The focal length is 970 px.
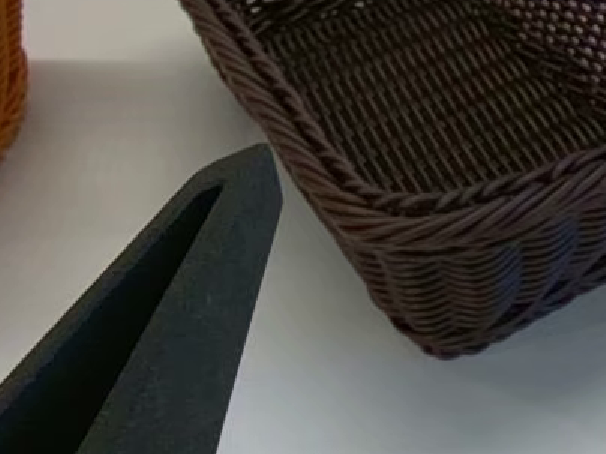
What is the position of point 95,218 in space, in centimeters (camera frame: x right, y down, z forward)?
(-8.8, -0.4, 47.5)

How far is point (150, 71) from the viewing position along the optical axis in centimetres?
56.4

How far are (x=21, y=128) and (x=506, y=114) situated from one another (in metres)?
0.245

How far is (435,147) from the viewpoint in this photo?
17.46 inches

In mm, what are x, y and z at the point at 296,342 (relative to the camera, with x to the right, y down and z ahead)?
(0, 45, 396)

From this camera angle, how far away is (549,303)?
14.41 inches

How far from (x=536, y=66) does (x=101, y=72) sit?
0.239 metres

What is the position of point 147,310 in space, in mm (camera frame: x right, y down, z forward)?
(-14, 8, 104)

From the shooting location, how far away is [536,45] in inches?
19.17

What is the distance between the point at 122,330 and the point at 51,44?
0.527 meters

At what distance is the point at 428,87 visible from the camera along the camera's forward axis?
48.1 cm

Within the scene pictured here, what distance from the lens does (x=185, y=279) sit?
0.103m

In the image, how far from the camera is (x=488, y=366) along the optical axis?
367 mm

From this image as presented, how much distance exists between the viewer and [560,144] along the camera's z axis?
0.429m

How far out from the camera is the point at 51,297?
442 millimetres

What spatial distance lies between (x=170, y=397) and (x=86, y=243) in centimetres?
37.6
